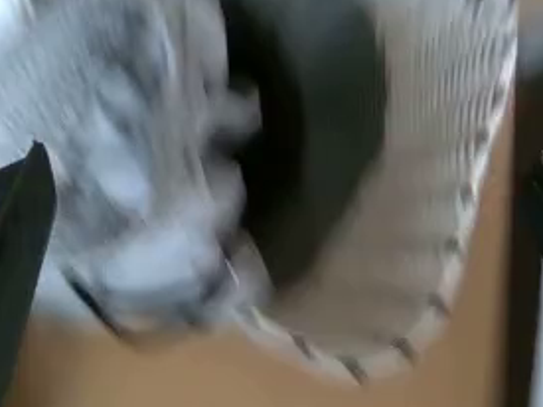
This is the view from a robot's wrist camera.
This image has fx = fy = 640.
- is the spot at (526,155) nearer to camera compared to the spot at (147,374)
Yes or no?
- No
- Which one is closer to the lens, the spot at (99,384) or the spot at (330,267), in this image?
- Closer: the spot at (330,267)
- nearer the camera? the spot at (455,342) or the spot at (362,133)
- That's the spot at (362,133).
